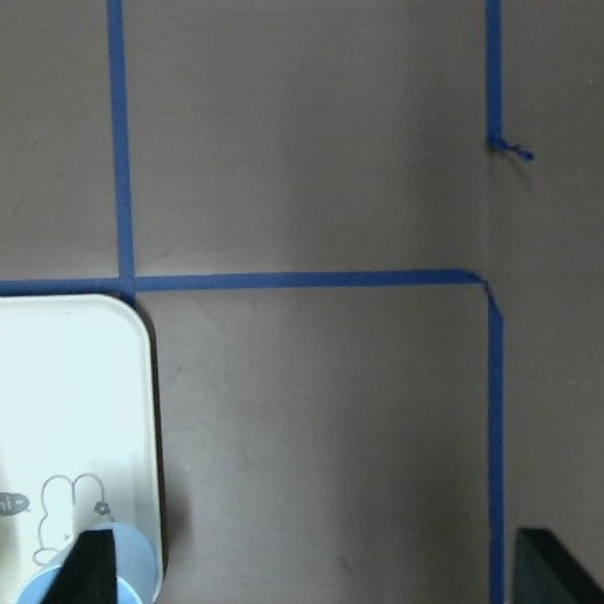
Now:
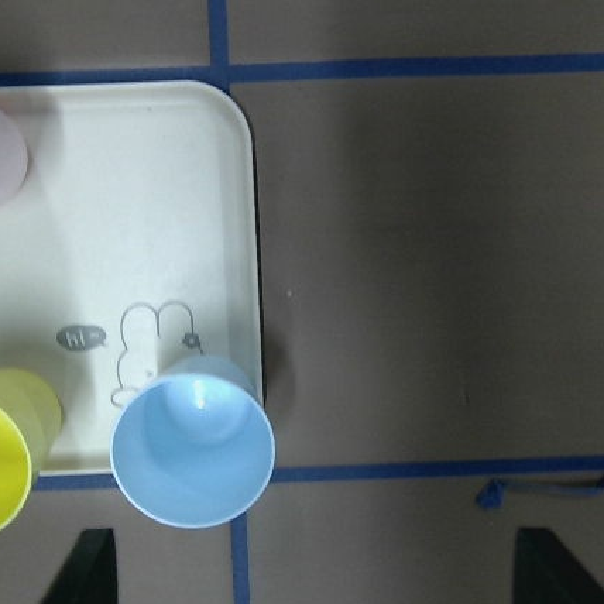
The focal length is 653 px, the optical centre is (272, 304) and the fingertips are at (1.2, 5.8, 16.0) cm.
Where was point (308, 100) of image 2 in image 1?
[201, 306]
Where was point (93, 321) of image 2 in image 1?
[19, 489]
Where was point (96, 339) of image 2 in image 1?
[21, 505]
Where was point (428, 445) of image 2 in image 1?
out of view
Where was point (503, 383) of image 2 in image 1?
[379, 550]
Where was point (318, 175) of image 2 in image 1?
[209, 369]
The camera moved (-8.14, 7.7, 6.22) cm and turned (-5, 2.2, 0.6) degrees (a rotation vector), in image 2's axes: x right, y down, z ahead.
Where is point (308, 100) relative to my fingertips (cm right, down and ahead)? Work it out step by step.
Same point in image 1: (201, 306)
Lens distortion: small
Without the rotation = (201, 306) rotated by (5, -2.2, -0.6) degrees = (175, 250)
Parallax in y = 250 − 100 = 150 px
Pixels from centre = 250 − 304 = -54 px
Depth = (focal length × move down − pixels from centre × move ahead) / parallax = (653 × 7.7 − (-54) × 6.22) / 150 = (5028.1 − (-335.88)) / 150 = 5363.98 / 150 = 35.8 cm
Right of the camera = (x − centre x) × depth / focal length = (308 − 272) × 35.8 / 653 = 2.0 cm
Down from the camera = (y − centre y) × depth / focal length = (100 − 304) × 35.8 / 653 = -11.2 cm
Offset = (right, down, depth) − fingertips = (2.0, -11.2, 35.8) − (1.2, 5.8, 16.0) = (0.8, -17.0, 19.8) cm
Is that point where the fingertips would close? no
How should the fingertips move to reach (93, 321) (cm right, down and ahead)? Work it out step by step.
Same point in image 1: (19, 489)
Lens distortion: small
Without the rotation = (19, 489) rotated by (5, -2.2, -0.6) degrees = (-3, 434)
Parallax in y = 434 − 321 = 113 px
Pixels from centre = 434 − 304 = 130 px
Depth = (focal length × move down − pixels from centre × move ahead) / parallax = (653 × 7.7 − 130 × 6.22) / 113 = (5028.1 − 808.6) / 113 = 4219.5 / 113 = 37.3 cm
Right of the camera = (x − centre x) × depth / focal length = (93 − 272) × 37.3 / 653 = -10.2 cm
Down from the camera = (y − centre y) × depth / focal length = (321 − 304) × 37.3 / 653 = 1.0 cm
Offset = (right, down, depth) − fingertips = (-10.2, 1.0, 37.3) − (1.2, 5.8, 16.0) = (-11.4, -4.8, 21.3) cm
Is that point where the fingertips would close? no
